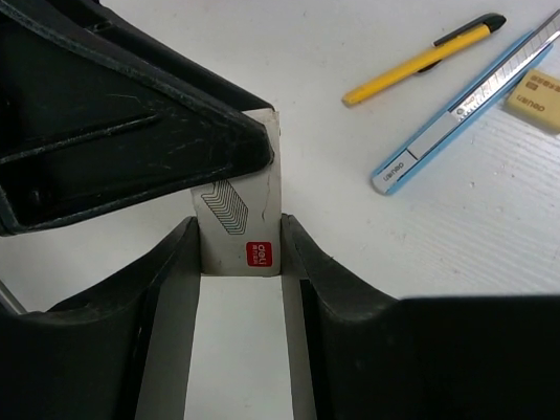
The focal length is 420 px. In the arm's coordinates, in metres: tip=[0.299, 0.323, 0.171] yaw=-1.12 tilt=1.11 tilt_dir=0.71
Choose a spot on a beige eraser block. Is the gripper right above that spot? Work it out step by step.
Beige eraser block: pixel (551, 103)
Spot straight below the gripper: (241, 224)
Gap right in the image ≈ 0.118 m
Gap up in the image ≈ 0.065 m
Image right, in the arm's axes = (cos(yaw), sin(yaw)) = (cos(-1.12), sin(-1.12)) = (0.436, -0.900)
Image up, in the arm's axes = (-sin(yaw), cos(yaw)) = (0.900, 0.436)
Move = gap right × image right + gap up × image up = 0.118 × (0.436, -0.900) + 0.065 × (0.900, 0.436) = (0.110, -0.078) m
New position = tip + move = (0.299, 0.323) + (0.110, -0.078) = (0.409, 0.245) m
Length of the move = √(0.110² + (-0.078)²) = 0.135 m
Lined up (within 0.02 m)? 0.135 ≥ 0.02, so no
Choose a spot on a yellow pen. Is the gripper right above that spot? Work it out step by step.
Yellow pen: pixel (490, 22)
Spot straight below the gripper: (241, 224)
Gap right in the image ≈ 0.094 m
Gap up in the image ≈ 0.117 m
Image right, in the arm's axes = (cos(yaw), sin(yaw)) = (cos(-1.12), sin(-1.12)) = (0.436, -0.900)
Image up, in the arm's axes = (-sin(yaw), cos(yaw)) = (0.900, 0.436)
Move = gap right × image right + gap up × image up = 0.094 × (0.436, -0.900) + 0.117 × (0.900, 0.436) = (0.146, -0.034) m
New position = tip + move = (0.299, 0.323) + (0.146, -0.034) = (0.445, 0.289) m
Length of the move = √(0.146² + (-0.034)²) = 0.150 m
Lined up (within 0.02 m)? 0.150 ≥ 0.02, so no
